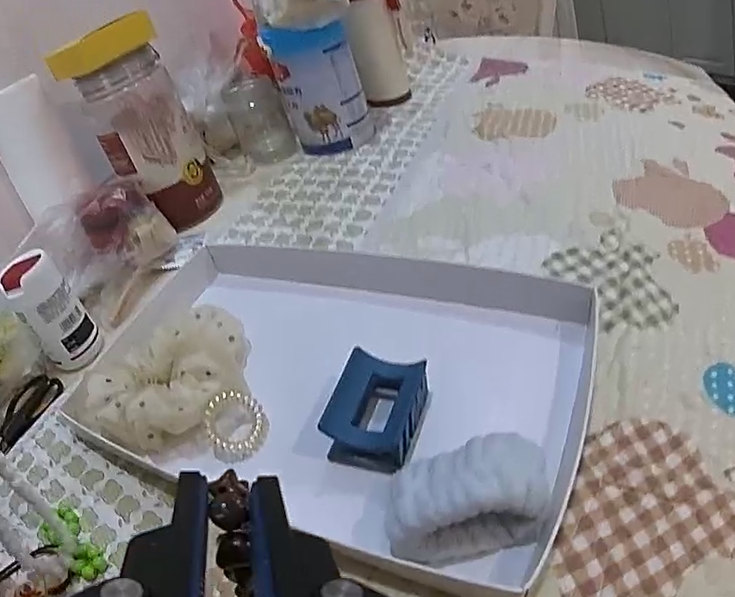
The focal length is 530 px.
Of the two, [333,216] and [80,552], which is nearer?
[80,552]

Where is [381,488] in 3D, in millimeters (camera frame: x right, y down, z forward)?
(11, 105, 284)

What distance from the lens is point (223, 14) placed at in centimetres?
83.0

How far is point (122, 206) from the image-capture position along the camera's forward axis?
18.97 inches

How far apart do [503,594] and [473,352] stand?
0.569 ft

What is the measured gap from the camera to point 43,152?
0.47 meters

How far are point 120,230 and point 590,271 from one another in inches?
17.21

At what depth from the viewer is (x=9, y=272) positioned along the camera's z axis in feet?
1.23

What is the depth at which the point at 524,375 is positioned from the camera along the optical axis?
329 mm

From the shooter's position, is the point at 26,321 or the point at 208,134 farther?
the point at 208,134

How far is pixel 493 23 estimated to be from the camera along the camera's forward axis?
137.5 cm

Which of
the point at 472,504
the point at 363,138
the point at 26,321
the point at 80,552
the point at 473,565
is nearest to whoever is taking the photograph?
the point at 472,504

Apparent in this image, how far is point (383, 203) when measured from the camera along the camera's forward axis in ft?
1.71

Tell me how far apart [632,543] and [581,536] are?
0.099ft

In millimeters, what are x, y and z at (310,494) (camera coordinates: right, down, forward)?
(-29, 112, 287)

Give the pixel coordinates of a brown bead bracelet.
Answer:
(227, 508)

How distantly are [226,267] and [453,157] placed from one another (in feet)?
0.92

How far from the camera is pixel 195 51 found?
76.8 cm
